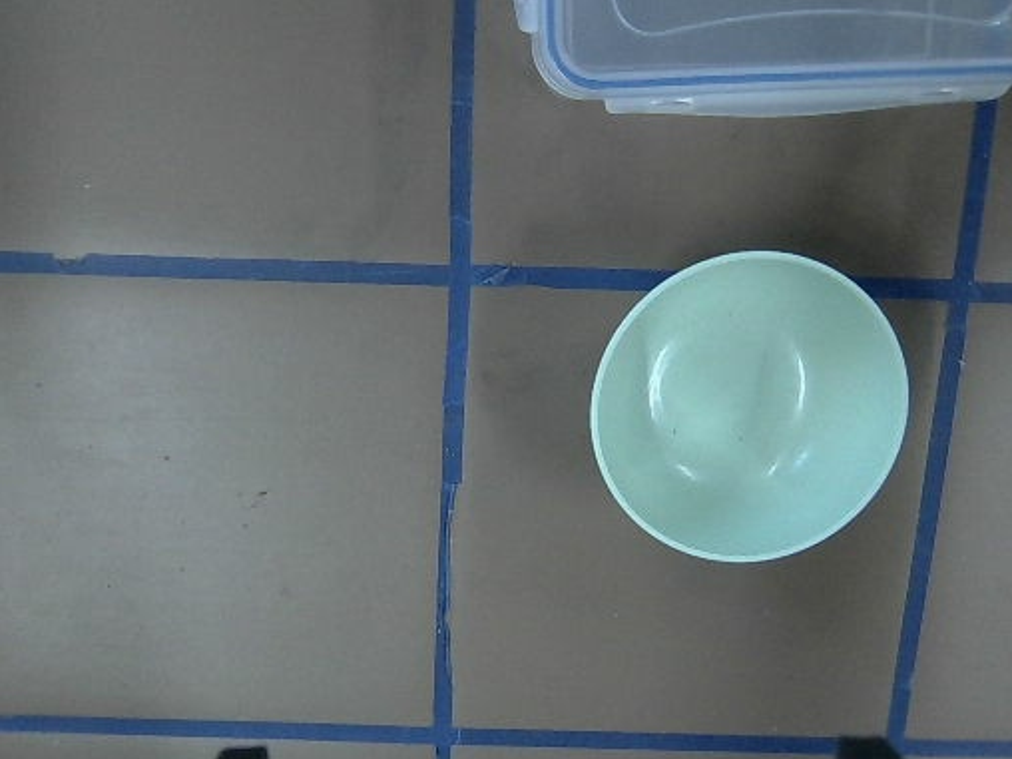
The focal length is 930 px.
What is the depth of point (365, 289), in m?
0.44
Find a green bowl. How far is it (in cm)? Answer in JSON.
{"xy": [750, 405], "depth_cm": 44.7}
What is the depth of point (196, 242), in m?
0.43
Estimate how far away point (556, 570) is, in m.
0.47
